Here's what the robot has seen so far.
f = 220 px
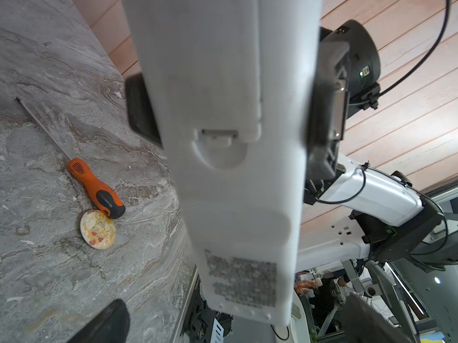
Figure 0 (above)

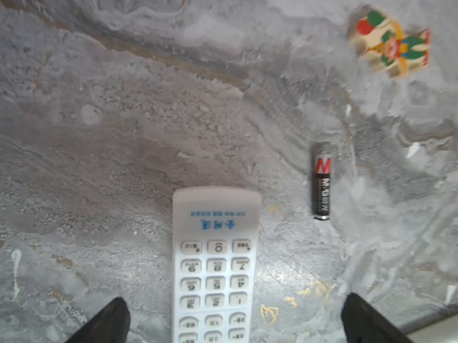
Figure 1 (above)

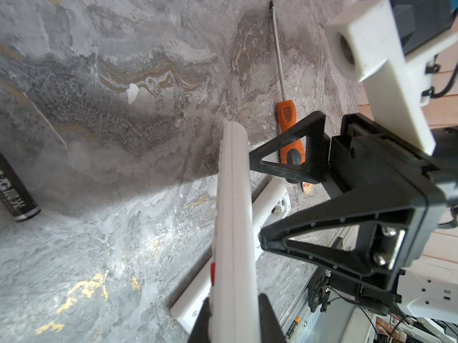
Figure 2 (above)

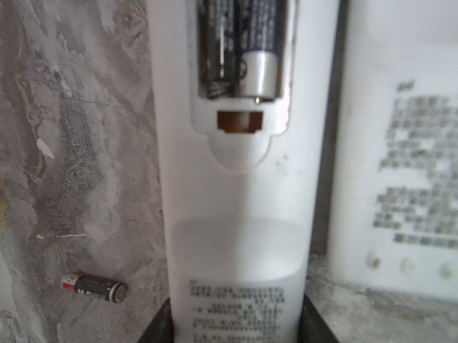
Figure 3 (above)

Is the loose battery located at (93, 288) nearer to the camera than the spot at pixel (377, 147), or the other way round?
When the spot at pixel (377, 147) and the loose battery located at (93, 288) are compared by distance to the camera, the closer is the spot at pixel (377, 147).
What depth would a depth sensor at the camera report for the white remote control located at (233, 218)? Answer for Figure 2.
In camera coordinates, the white remote control located at (233, 218) has a depth of 0.101 meters.
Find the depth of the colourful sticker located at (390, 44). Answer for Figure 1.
Seen from the camera, the colourful sticker located at (390, 44) lies at a depth of 0.139 meters.
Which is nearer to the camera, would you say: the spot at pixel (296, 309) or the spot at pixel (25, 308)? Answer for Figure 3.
Of the spot at pixel (296, 309) and the spot at pixel (25, 308), the one in front from the camera's view is the spot at pixel (296, 309).
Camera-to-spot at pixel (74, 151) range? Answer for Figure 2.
The depth of the spot at pixel (74, 151) is 0.127 meters.
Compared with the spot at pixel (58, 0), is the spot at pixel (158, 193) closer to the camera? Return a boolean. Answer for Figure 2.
false
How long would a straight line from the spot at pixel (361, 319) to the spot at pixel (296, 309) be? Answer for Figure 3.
The distance separating the spot at pixel (361, 319) and the spot at pixel (296, 309) is roughly 0.037 meters.
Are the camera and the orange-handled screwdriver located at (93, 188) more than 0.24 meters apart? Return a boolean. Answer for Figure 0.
true
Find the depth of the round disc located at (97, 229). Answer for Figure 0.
The picture puts the round disc located at (97, 229) at a depth of 0.317 meters.
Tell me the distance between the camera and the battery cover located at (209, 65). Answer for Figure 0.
The battery cover located at (209, 65) is at a depth of 0.053 meters.
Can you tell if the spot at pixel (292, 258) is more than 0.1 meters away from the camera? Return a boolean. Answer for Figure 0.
false
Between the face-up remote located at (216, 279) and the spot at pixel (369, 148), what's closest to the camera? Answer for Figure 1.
From the camera's viewpoint, the closer of the face-up remote located at (216, 279) and the spot at pixel (369, 148) is the face-up remote located at (216, 279).
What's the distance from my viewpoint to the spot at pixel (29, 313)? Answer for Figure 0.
The spot at pixel (29, 313) is at a depth of 0.216 meters.
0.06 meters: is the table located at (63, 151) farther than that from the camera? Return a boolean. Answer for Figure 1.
true
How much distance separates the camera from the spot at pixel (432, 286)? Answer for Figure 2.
The distance between the lens and the spot at pixel (432, 286) is 0.349 meters.
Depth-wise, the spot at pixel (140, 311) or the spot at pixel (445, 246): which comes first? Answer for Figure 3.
Measured from the camera, the closer of the spot at pixel (140, 311) and the spot at pixel (445, 246) is the spot at pixel (445, 246).
